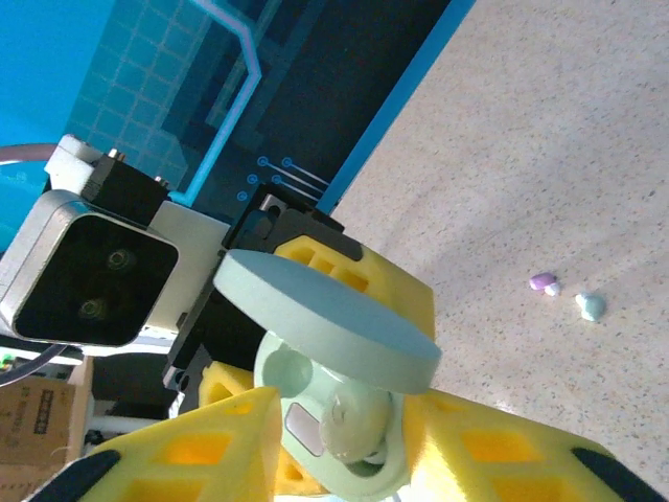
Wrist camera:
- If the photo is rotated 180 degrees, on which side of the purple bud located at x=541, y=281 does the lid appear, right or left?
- Right.
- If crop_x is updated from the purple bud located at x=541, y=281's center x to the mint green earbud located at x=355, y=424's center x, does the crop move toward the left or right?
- Left.
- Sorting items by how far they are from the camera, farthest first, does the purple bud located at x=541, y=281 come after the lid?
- No.
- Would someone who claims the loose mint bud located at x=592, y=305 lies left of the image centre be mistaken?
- Yes.
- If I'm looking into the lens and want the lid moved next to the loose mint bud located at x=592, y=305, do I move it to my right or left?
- Left.
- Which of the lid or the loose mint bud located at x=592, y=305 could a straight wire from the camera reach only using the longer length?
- The loose mint bud.
